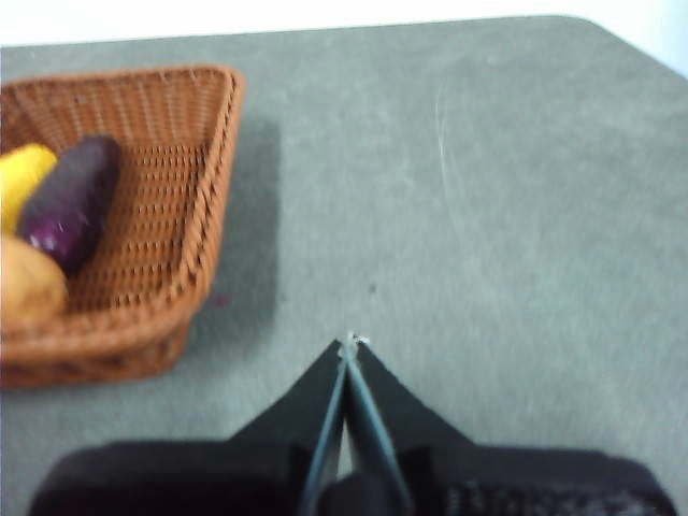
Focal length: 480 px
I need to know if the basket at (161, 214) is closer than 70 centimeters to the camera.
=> Yes.
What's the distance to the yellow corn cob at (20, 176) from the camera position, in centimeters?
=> 30.4 centimeters.
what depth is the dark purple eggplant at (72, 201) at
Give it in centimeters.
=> 28.2 centimeters.
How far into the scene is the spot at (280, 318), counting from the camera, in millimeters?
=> 273 millimeters.
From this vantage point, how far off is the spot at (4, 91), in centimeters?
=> 36.5 centimeters.
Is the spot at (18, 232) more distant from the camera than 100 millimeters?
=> Yes.
